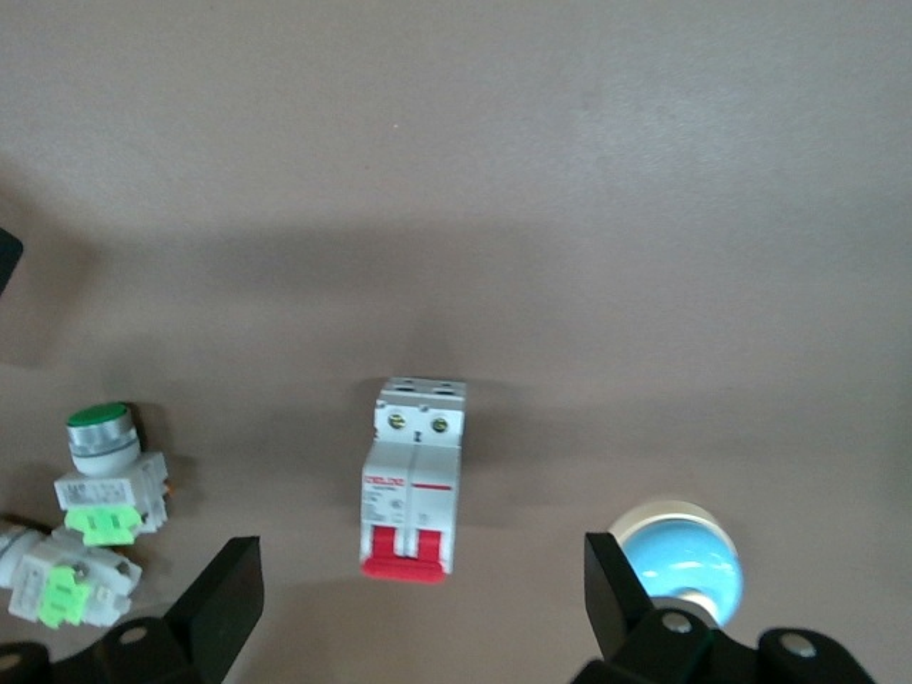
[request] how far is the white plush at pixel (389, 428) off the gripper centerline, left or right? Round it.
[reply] I can't see the white plush here.
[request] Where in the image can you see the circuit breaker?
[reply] (415, 478)
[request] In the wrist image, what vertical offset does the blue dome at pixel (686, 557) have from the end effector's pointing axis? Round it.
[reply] Down 0.05 m.
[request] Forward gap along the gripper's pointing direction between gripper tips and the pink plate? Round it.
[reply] I'd need a view that shows the pink plate, and this one doesn't.
